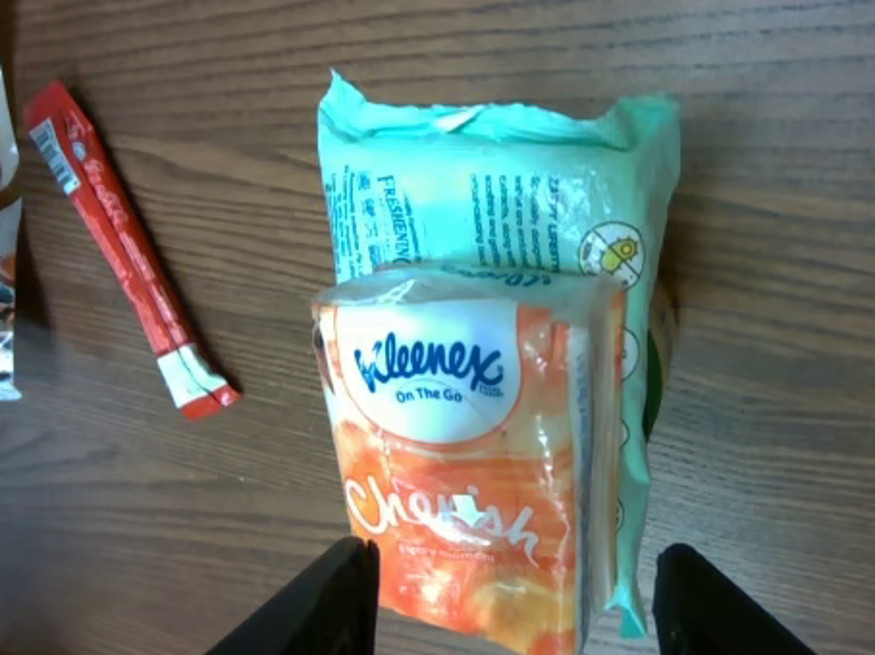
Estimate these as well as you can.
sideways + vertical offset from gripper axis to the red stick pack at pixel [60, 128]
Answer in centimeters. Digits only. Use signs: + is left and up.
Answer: [20.2, 4.5]
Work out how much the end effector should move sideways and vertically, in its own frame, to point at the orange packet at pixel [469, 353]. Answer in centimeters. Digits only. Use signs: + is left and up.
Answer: [0.8, 2.8]
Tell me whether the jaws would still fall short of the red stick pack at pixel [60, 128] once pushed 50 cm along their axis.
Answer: No
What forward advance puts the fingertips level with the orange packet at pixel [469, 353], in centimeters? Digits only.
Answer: 1.9
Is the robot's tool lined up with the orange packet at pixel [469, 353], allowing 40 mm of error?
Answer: Yes
